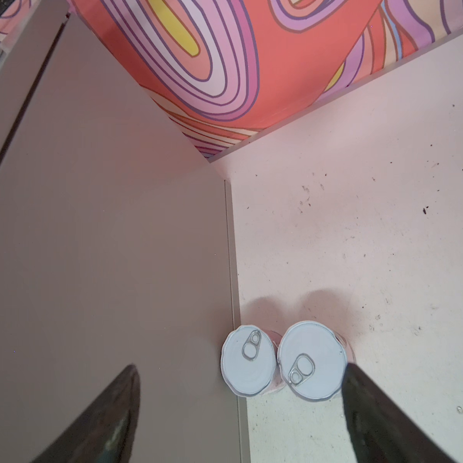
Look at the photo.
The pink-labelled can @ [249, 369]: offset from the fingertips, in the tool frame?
1.9 centimeters right, 18.8 centimeters down, 14.4 centimeters forward
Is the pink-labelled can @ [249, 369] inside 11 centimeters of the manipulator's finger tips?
no
